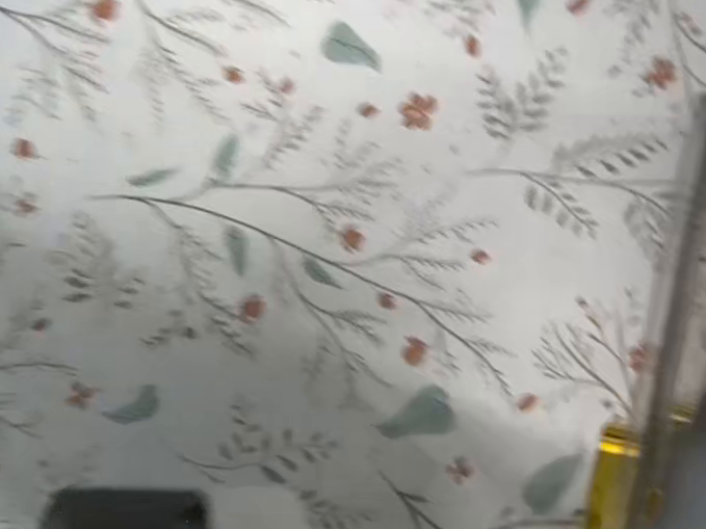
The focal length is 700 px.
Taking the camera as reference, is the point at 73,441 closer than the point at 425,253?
No

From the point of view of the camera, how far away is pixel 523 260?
28.8 cm

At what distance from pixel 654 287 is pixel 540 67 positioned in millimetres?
104

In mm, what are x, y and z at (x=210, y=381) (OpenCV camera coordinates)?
(-57, 49, 335)

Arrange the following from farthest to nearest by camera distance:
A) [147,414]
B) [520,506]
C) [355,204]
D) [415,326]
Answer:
1. [147,414]
2. [355,204]
3. [415,326]
4. [520,506]

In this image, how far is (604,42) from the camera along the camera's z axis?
291mm

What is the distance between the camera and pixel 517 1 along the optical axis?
1.017ft

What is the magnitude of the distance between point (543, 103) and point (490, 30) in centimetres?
4.1

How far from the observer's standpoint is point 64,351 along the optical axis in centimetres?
36.7

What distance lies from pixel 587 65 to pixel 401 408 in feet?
0.52

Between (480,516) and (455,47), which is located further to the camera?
(455,47)

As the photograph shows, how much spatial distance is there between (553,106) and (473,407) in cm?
12.5

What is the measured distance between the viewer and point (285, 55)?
351 millimetres

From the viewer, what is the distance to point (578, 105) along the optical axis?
0.953ft

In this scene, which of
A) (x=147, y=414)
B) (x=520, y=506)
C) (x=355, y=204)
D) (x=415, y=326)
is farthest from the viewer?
(x=147, y=414)

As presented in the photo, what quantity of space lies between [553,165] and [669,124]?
0.05 metres

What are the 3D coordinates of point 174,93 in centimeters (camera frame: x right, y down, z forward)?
(-7.8, -7.5, 37.1)

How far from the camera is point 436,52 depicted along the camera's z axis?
321mm

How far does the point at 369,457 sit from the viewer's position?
0.983 ft

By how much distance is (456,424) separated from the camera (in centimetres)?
28.7

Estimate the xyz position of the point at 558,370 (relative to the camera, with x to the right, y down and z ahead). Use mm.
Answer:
(83, 40, 274)

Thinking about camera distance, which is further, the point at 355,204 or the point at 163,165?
the point at 163,165

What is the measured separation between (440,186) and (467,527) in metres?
0.14
